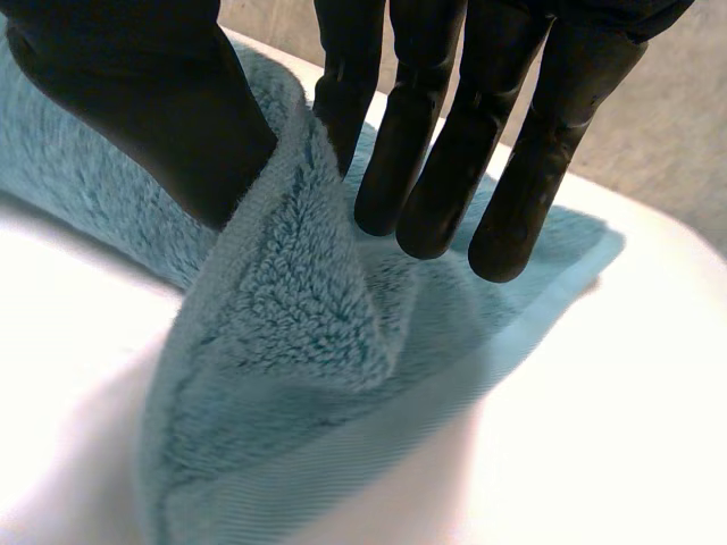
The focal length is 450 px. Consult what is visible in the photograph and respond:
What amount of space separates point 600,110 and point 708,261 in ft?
0.785

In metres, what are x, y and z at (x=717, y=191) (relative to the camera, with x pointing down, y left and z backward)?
(-0.102, -0.472, -0.585)

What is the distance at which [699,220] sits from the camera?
0.606 m

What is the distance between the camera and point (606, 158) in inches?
23.88

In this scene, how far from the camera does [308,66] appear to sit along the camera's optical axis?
25.23 inches

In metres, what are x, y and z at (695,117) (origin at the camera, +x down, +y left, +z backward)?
(-0.191, -0.424, -0.558)

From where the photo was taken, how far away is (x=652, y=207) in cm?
61.4

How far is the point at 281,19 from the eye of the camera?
648mm

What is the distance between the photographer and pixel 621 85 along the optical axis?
56.5cm

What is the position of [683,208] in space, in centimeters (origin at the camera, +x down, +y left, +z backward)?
(-8.3, -44.2, -60.5)

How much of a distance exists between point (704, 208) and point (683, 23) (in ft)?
0.776

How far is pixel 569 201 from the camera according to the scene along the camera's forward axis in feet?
1.669

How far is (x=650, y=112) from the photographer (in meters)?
0.570

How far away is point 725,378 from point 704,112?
460mm

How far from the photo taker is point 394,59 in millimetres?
623

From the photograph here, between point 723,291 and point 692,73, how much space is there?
1.026 feet

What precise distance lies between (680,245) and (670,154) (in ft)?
0.551

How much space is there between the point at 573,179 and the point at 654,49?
175mm
